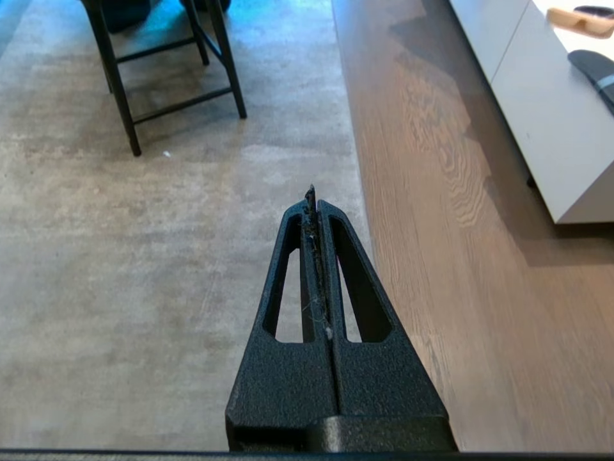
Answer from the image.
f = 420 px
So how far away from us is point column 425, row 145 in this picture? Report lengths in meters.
~1.46 m

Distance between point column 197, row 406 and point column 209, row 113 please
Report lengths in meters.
~1.02 m

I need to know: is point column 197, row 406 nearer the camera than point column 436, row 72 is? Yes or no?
yes

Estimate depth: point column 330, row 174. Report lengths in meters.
~1.37 m

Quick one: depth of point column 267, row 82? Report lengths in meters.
~1.62 m

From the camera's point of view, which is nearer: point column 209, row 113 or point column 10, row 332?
point column 10, row 332

